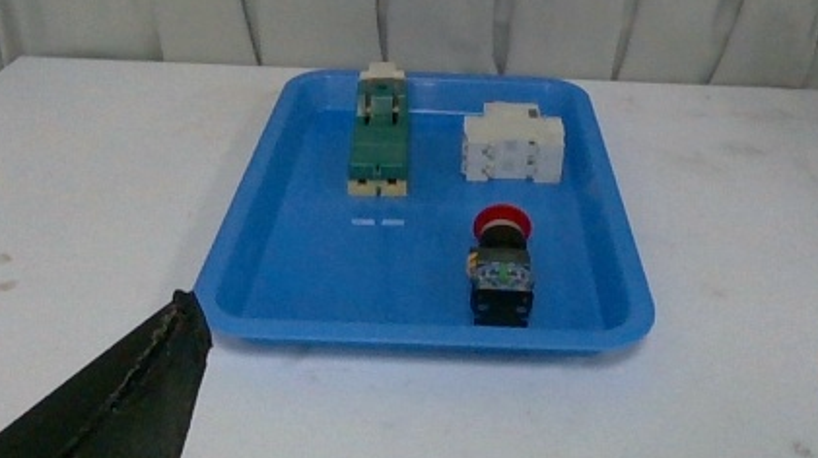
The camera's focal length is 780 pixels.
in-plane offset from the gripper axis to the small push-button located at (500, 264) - 2.8 centimetres to the right / 22.3 centimetres down
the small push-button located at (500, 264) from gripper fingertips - 36.4 centimetres
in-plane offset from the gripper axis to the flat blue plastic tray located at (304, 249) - 10.0 centimetres to the left / 25.8 centimetres down
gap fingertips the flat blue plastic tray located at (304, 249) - 44.2 centimetres
